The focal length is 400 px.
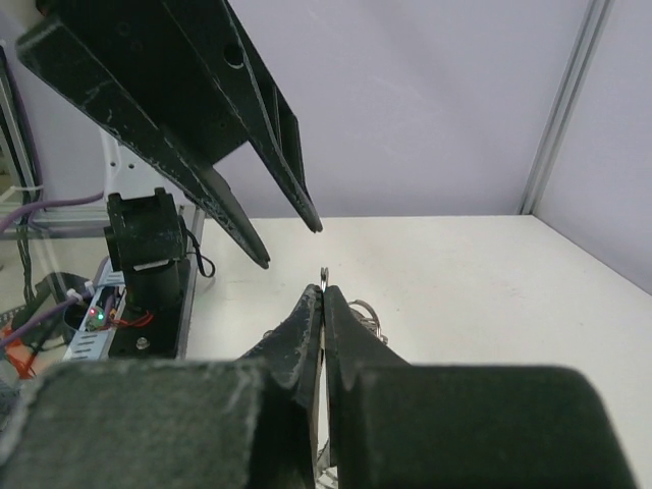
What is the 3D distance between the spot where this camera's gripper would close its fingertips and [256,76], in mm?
113

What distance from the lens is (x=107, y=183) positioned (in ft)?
1.372

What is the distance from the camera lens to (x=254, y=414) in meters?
0.032

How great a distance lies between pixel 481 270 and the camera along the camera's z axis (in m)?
0.647

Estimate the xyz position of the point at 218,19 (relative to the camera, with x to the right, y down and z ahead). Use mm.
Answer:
(-42, -87, 150)

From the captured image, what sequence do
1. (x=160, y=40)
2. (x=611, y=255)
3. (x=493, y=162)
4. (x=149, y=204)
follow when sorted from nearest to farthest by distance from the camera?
(x=160, y=40)
(x=149, y=204)
(x=611, y=255)
(x=493, y=162)

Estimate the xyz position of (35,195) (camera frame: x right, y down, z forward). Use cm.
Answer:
(-50.3, -9.0, 67.5)

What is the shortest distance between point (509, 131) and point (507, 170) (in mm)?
87

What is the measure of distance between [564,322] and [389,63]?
51.0 cm

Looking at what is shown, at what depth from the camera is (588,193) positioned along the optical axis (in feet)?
2.479

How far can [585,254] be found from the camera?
0.727 m

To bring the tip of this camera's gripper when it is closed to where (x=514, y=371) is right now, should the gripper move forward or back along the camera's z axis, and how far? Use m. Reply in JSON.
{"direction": "back", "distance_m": 0.115}

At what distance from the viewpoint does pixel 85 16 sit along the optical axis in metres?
0.139

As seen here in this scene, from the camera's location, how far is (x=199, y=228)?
691 millimetres

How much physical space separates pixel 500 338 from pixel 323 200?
1.452 ft

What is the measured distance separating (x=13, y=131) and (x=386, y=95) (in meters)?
0.626

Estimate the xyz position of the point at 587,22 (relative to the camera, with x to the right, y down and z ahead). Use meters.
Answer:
(0.482, -0.416, 0.728)

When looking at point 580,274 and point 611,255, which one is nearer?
point 580,274

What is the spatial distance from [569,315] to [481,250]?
0.188 meters

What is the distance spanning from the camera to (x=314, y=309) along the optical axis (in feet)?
0.382

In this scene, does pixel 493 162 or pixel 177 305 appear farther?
pixel 493 162

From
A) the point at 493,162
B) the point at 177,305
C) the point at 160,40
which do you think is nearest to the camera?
the point at 160,40

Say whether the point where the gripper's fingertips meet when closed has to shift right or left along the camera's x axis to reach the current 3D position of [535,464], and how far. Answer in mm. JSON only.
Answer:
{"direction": "right", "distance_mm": 17}

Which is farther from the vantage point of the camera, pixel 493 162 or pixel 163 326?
pixel 493 162

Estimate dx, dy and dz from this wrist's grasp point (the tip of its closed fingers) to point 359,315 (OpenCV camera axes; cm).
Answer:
(4.3, 7.1, 36.9)

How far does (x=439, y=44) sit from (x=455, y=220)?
1.088ft

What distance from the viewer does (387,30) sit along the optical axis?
2.222ft
